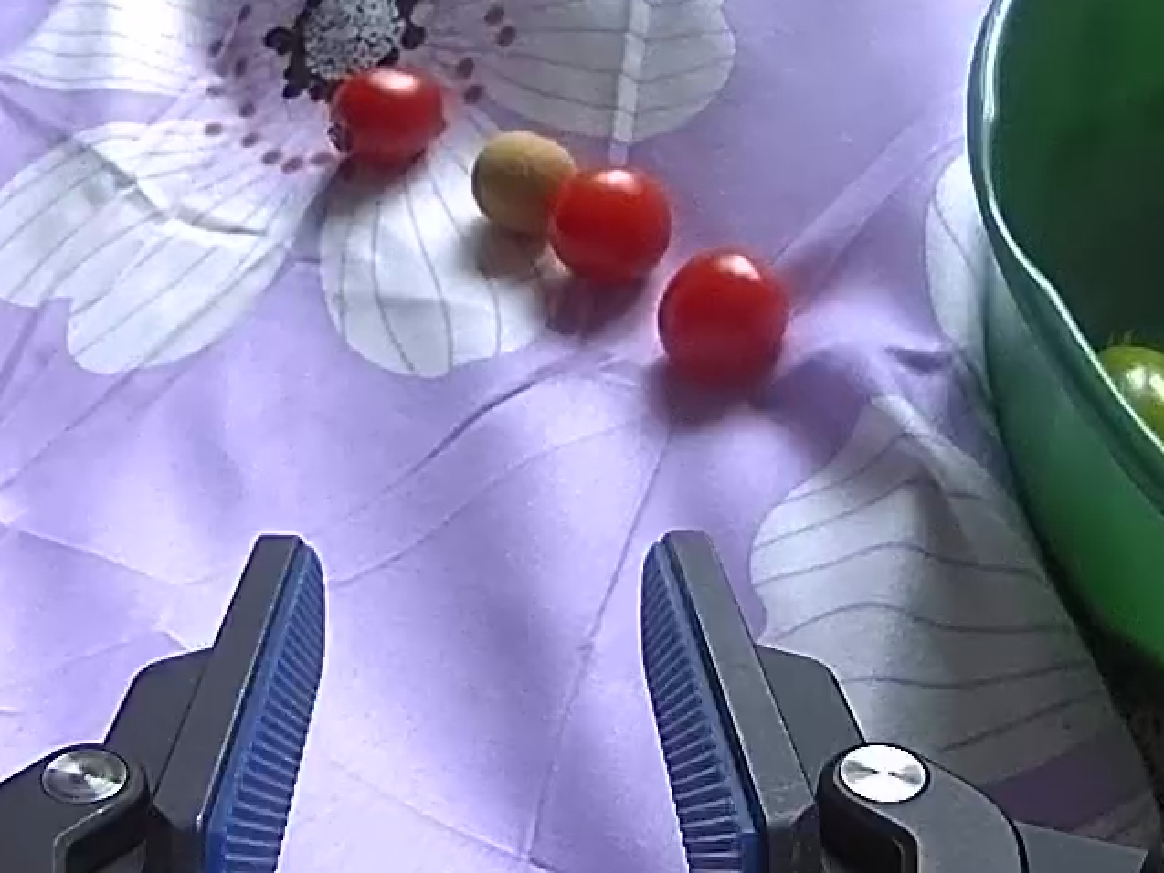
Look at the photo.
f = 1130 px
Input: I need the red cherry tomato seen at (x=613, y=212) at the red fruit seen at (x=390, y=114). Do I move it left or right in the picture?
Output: left
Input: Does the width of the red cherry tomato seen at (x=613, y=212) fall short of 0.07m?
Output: yes
